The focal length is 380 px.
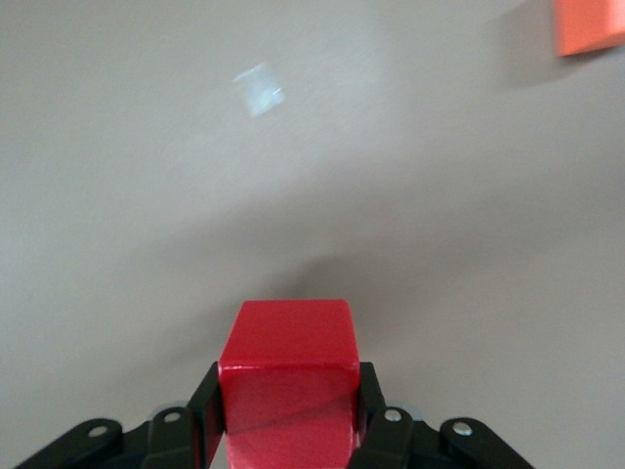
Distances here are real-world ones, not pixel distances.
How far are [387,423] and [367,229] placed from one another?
19.0 centimetres

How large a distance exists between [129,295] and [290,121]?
0.589ft

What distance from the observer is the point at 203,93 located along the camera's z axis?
0.861 ft

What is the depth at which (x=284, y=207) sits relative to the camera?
0.928 ft

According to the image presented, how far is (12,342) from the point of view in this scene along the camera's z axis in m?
0.291

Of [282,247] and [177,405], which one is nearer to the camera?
[177,405]

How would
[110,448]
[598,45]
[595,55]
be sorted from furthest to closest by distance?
[595,55] > [598,45] > [110,448]

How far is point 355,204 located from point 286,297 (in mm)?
90

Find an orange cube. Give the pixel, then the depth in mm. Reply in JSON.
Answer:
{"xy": [588, 23], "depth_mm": 245}

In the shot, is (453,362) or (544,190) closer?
(544,190)

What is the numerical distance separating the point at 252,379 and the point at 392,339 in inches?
7.86

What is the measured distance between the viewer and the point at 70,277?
283 millimetres

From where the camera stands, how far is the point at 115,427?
108 millimetres

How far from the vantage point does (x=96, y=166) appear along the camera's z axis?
268mm

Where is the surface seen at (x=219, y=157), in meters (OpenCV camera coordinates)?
(-0.069, -0.058, 0.272)

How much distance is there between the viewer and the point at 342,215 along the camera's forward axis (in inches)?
11.29

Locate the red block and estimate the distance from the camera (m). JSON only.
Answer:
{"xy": [285, 375], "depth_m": 0.132}

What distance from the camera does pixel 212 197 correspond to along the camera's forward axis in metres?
0.278

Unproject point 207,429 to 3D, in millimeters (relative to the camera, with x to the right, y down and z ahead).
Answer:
(-36, 63, 125)
